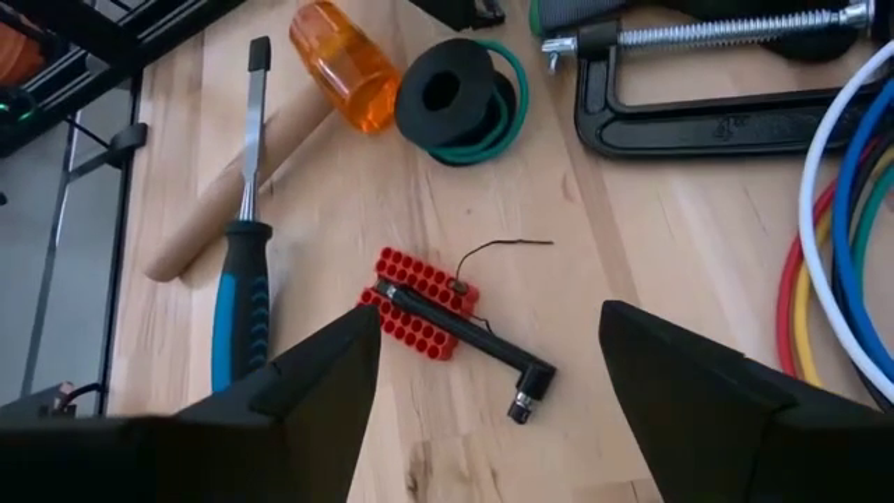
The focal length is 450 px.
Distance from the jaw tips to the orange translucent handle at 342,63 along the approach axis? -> About 22.6 cm.
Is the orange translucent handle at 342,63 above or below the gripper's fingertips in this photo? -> In the photo, the orange translucent handle at 342,63 is above the gripper's fingertips.
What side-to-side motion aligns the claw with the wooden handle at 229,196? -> 17.8 cm to the left, roughly.
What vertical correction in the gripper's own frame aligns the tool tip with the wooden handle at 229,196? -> The up/down offset of the wooden handle at 229,196 from the tool axis, in the tool frame, is 2.9 cm down.
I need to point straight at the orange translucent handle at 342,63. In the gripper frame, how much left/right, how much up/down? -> You'd move 7.9 cm to the left and 6.5 cm up.
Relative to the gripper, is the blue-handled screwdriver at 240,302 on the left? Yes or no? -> Yes
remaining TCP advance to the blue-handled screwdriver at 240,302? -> 16.5 cm.
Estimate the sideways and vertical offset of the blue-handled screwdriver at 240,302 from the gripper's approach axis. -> In the gripper's own frame, pointing the fingers straight at the blue-handled screwdriver at 240,302 calls for a shift of 14.3 cm to the left and 8.0 cm down.
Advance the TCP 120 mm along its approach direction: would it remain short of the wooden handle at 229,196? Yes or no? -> Yes
